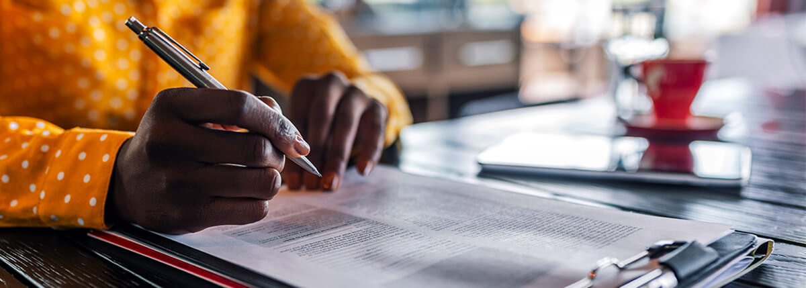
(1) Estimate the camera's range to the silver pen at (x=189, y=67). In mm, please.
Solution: About 487 mm from the camera.
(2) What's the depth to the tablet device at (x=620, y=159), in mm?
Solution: Approximately 732 mm.
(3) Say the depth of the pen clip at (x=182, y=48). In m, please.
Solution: Close to 0.486 m.
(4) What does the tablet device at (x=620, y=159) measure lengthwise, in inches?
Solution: 8.7 in.
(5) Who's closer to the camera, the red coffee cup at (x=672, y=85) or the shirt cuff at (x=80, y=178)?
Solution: the shirt cuff
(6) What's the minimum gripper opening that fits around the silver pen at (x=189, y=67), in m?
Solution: Roughly 0.012 m.
